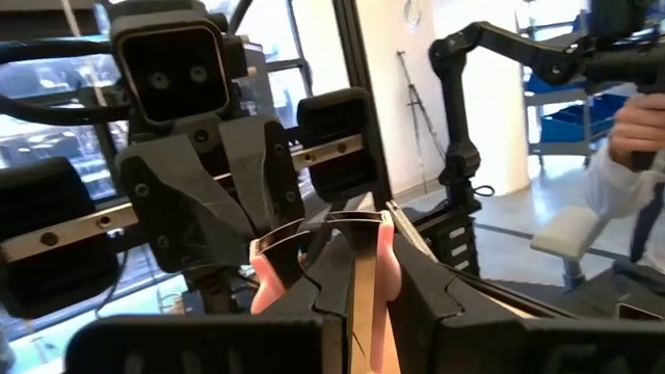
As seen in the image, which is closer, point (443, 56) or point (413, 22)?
point (443, 56)

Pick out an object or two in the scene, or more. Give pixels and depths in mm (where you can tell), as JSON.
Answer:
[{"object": "pink stapler", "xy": [383, 272], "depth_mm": 87}, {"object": "metal strip", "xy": [357, 281]}]

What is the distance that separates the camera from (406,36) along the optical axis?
3.446 metres

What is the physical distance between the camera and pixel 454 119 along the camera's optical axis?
2.536 ft

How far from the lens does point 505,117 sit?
3294 millimetres

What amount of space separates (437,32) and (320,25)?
3.980 feet

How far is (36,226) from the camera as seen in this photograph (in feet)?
0.450

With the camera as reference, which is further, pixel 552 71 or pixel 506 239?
pixel 506 239

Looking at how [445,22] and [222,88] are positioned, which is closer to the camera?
[222,88]

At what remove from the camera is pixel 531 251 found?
2247 millimetres

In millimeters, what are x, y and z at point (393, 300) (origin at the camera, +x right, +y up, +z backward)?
(15, -29, -88)

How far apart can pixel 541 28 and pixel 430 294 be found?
4.126 m

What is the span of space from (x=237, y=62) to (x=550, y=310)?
0.498 meters

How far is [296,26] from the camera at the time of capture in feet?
10.748

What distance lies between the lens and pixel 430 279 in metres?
0.073

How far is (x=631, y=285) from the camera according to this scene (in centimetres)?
66.5

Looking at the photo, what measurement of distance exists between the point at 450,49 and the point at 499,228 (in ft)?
7.701

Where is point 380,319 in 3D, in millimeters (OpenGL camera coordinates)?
(12, -33, -86)
